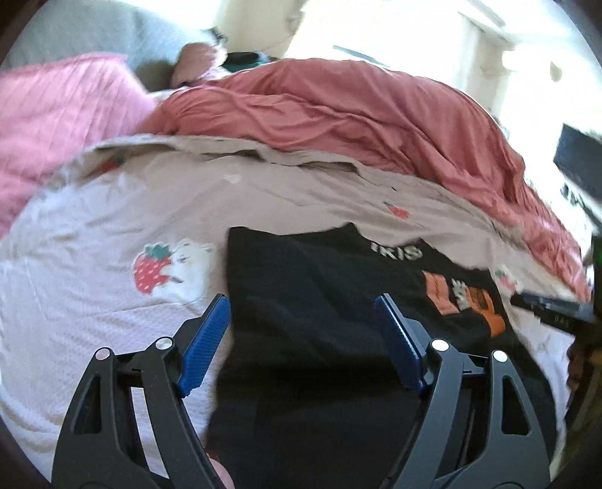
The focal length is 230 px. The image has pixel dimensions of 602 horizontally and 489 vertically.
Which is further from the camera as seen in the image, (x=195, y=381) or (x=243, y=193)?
(x=243, y=193)

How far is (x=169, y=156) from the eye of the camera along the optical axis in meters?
0.365

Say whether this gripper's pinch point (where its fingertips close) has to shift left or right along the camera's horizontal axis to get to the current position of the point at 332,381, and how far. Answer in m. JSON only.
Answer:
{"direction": "right", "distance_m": 0.022}

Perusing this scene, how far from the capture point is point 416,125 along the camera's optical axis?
53.4 centimetres

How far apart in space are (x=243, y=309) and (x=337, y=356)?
0.254ft

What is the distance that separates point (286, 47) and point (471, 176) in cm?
232.5

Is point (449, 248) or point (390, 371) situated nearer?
point (390, 371)

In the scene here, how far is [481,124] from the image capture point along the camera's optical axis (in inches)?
20.76

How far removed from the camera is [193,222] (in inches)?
10.59

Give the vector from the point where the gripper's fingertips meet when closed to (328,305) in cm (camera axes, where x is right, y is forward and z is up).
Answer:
(2.2, 5.1, -1.8)

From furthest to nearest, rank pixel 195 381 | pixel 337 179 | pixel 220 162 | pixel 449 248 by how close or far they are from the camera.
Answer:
pixel 337 179, pixel 220 162, pixel 449 248, pixel 195 381

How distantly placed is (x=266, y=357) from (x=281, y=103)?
1.821 ft

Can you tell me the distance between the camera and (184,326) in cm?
8.2

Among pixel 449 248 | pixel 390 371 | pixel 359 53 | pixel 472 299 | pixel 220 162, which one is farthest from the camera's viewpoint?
pixel 359 53

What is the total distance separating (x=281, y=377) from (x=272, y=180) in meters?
0.346

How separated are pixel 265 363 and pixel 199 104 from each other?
0.620m

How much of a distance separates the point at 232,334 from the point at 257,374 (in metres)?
0.037

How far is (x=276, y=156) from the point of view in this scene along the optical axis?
0.491m

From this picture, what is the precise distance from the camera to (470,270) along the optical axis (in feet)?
1.009

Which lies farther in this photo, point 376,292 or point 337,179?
point 337,179

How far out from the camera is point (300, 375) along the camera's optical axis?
13.4 cm

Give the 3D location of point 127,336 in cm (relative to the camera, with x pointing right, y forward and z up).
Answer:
(-13.8, 13.4, -7.6)

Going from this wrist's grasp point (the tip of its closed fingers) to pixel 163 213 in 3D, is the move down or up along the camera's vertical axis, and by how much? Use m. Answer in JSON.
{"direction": "up", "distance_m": 0.071}

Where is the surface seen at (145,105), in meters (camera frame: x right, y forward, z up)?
(-0.432, 0.457, 0.376)

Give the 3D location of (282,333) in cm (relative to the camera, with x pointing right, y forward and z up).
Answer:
(-1.2, 14.8, -6.3)

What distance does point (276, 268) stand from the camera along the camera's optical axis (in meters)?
0.202

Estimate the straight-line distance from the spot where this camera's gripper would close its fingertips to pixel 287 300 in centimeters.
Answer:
4.7
